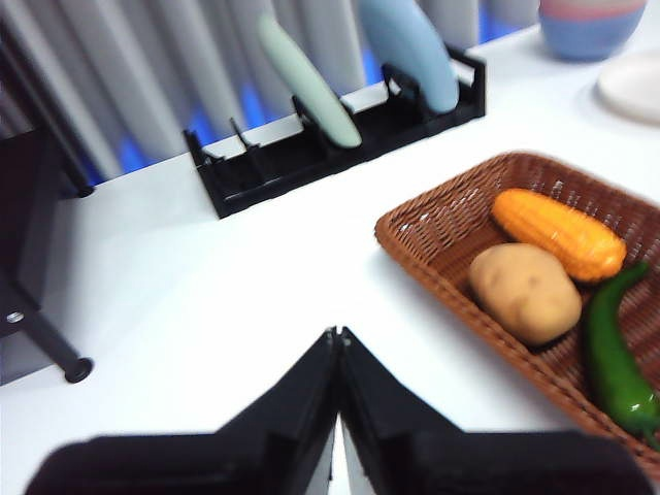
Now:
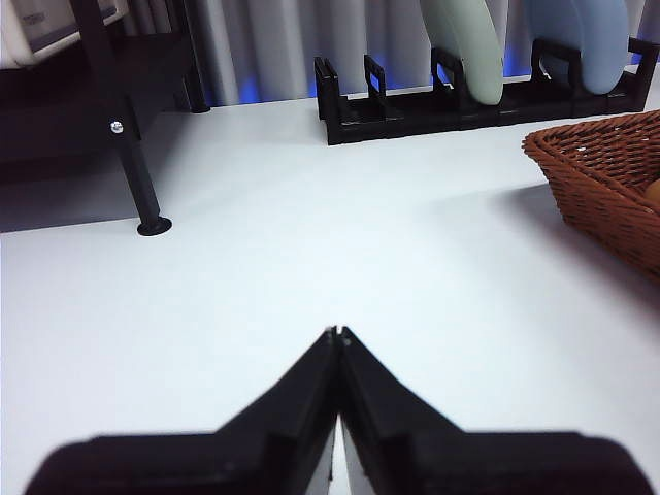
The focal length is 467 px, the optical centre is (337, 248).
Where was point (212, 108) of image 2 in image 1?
[98, 186]
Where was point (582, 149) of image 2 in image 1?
[424, 216]
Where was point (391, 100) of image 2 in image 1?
[267, 152]
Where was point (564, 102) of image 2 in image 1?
[417, 126]
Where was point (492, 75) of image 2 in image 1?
[344, 125]
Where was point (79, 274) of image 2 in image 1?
[25, 444]
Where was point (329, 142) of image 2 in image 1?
[219, 216]
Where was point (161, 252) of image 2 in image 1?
[91, 398]
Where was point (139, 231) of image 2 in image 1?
[65, 378]
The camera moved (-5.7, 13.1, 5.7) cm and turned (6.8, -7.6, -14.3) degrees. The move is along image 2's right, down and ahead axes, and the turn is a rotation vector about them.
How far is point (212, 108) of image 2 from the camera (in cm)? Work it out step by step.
In image 1: (98, 186)
Lens distortion: small
With the camera's turn undone = (98, 186) rotated by (-6.8, 7.6, 14.3) degrees = (188, 197)
Disparity in y = 197 − 108 = 89 px
Pixels from centre = 197 − 248 = -51 px
Depth = (focal length × move down − pixels from centre × move ahead) / disparity = (467 × 13.1 − (-51) × 5.7) / 89 = (6117.7 − (-290.7)) / 89 = 6408.4 / 89 = 72.0 cm
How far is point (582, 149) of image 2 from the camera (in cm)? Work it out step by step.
In image 1: (424, 216)
Lens distortion: small
With the camera's turn undone = (424, 216) rotated by (-6.8, 7.6, 14.3) degrees = (488, 302)
Disparity in y = 302 − 149 = 153 px
Pixels from centre = 302 − 248 = 54 px
Depth = (focal length × move down − pixels from centre × move ahead) / disparity = (467 × 13.1 − 54 × 5.7) / 153 = (6117.7 − 307.8) / 153 = 5809.9 / 153 = 38.0 cm
